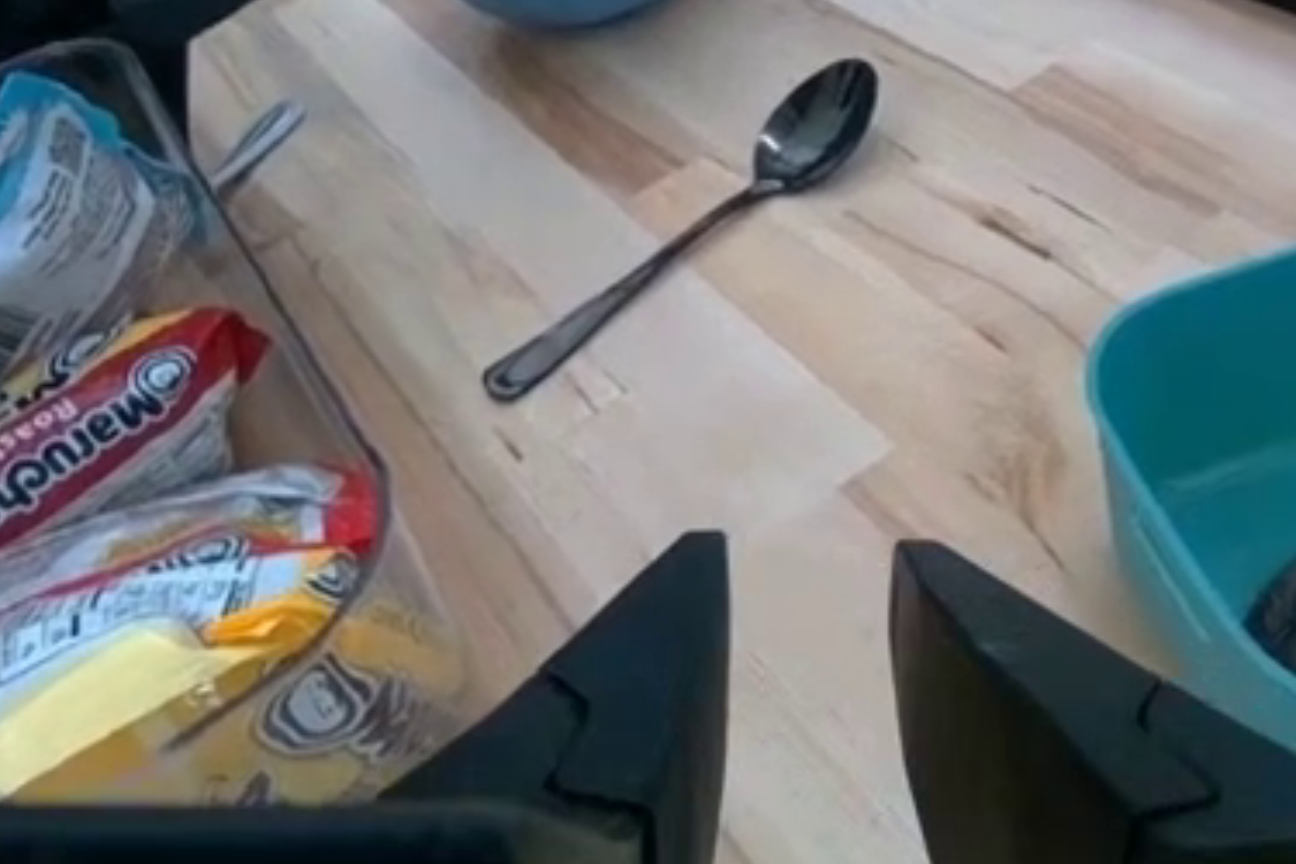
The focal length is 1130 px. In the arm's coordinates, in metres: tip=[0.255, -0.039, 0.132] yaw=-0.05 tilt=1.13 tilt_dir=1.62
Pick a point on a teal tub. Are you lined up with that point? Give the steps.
Teal tub: at (1245, 489)
Spot straight below the gripper: below the picture
Gap right in the picture ≈ 0.093 m
Gap up in the picture ≈ 0.109 m
Picture right, in the arm's axes = (cos(yaw), sin(yaw)) = (cos(-0.05), sin(-0.05)) = (0.999, -0.050)
Picture up, in the arm's axes = (-sin(yaw), cos(yaw)) = (0.050, 0.999)
Move = gap right × picture right + gap up × picture up = 0.093 × (0.999, -0.050) + 0.109 × (0.050, 0.999) = (0.098, 0.104) m
Goal = tip + move = (0.255, -0.039) + (0.098, 0.104) = (0.353, 0.065) m
Length of the move = √(0.098² + 0.104²) = 0.143 m
Lined up (within 0.02 m)? 0.143 ≥ 0.02, so no
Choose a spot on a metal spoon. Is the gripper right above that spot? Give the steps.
Metal spoon: at (813, 126)
Spot straight below the gripper: below the picture
Gap right in the picture ≈ 0.000 m
Gap up in the picture ≈ 0.264 m
Picture right, in the arm's axes = (cos(yaw), sin(yaw)) = (cos(-0.05), sin(-0.05)) = (0.999, -0.050)
Picture up, in the arm's axes = (-sin(yaw), cos(yaw)) = (0.050, 0.999)
Move = gap right × picture right + gap up × picture up = 0.000 × (0.999, -0.050) + 0.264 × (0.050, 0.999) = (0.013, 0.264) m
Goal = tip + move = (0.255, -0.039) + (0.013, 0.264) = (0.268, 0.225) m
Length of the move = √(0.013² + 0.264²) = 0.264 m
Lined up (within 0.02 m)? 0.264 ≥ 0.02, so no
